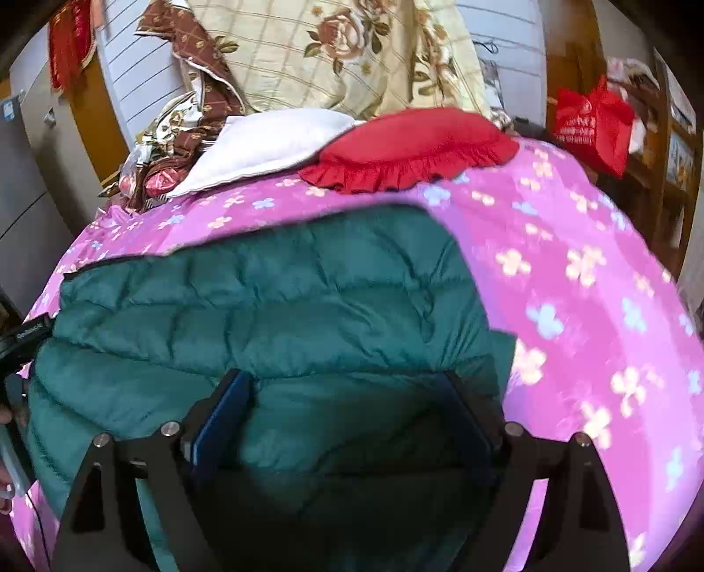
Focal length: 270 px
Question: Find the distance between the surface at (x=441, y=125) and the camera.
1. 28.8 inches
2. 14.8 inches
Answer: 2.

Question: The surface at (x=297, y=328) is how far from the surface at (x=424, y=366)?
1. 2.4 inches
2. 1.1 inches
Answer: 1.

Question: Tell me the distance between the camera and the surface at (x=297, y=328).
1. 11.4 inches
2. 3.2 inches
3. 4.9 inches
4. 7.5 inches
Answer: 3.

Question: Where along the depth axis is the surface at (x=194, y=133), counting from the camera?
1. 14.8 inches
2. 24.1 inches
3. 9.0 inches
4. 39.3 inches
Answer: 2.

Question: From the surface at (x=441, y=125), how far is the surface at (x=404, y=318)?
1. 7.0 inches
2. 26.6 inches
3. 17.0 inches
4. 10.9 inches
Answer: 3.

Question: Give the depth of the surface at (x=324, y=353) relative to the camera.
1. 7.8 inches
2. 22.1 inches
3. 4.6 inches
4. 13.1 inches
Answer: 3.

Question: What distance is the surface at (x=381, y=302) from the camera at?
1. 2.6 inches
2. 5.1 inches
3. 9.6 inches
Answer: 2.

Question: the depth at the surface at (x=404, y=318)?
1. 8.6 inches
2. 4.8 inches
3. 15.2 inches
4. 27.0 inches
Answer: 2.

